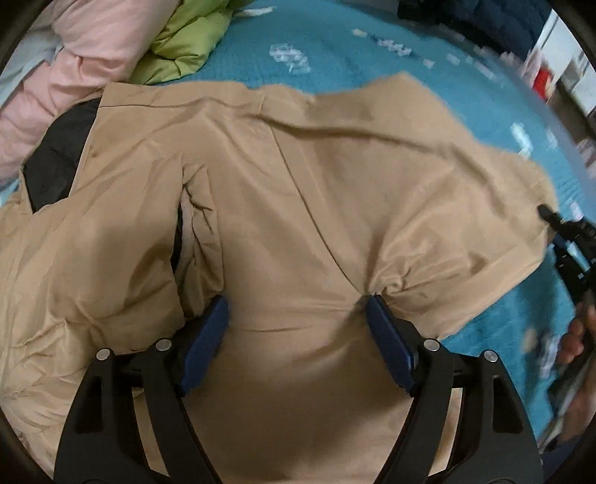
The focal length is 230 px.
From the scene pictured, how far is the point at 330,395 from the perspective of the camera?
9.2 centimetres

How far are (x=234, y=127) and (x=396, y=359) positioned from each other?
0.500 feet

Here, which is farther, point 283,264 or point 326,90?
point 326,90

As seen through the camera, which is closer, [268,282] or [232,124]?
[268,282]

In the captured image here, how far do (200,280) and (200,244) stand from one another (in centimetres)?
1.8

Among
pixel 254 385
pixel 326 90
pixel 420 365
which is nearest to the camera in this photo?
pixel 420 365

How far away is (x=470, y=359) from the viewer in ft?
0.206

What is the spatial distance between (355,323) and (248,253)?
0.210ft

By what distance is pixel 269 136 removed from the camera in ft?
0.425

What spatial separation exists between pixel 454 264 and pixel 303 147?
0.375 feet

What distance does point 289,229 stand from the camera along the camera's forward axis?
113mm

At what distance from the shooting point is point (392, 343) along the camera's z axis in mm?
79

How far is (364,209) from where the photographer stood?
0.118m

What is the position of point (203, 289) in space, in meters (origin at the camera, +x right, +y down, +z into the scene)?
(-0.047, 0.025, 0.105)

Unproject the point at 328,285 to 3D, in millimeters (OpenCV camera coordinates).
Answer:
(14, 22, 110)

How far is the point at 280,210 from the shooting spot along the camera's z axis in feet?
0.377

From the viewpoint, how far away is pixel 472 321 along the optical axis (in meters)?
0.115

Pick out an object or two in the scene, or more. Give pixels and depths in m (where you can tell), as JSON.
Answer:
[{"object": "teal bedspread", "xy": [335, 48], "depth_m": 0.224}, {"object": "pink quilt", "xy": [74, 56]}, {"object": "green quilt", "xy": [186, 40]}, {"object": "tan coat", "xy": [298, 193], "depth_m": 0.121}]
